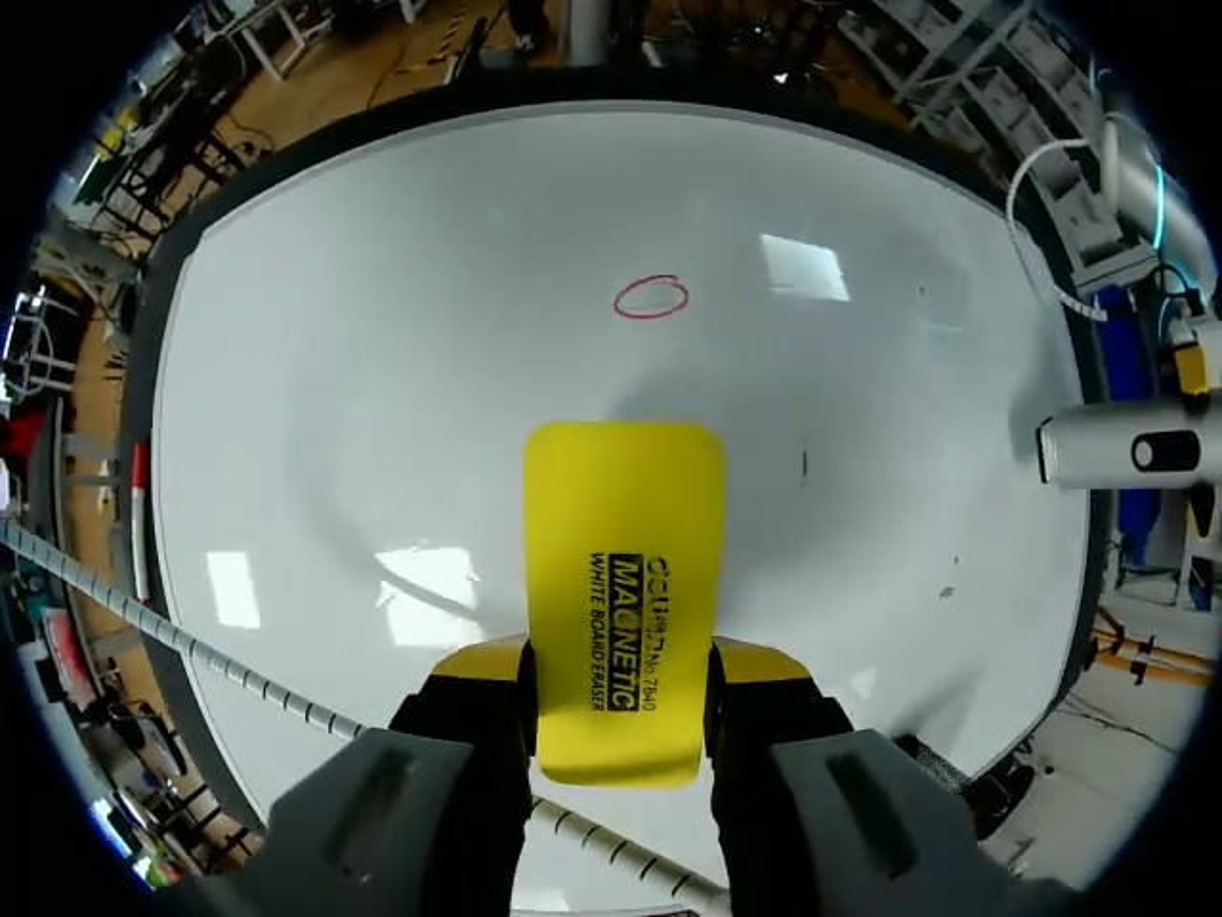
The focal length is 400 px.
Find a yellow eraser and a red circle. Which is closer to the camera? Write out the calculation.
Yellow eraser: pixel (625, 497), depth ≈ 9.8 cm
Red circle: pixel (673, 281), depth ≈ 17.6 cm
Compare the depths: 9.8 < 17.6
Closer to the camera: yellow eraser
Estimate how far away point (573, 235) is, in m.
0.17
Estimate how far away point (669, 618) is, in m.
0.10
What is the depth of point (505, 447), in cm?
16.8
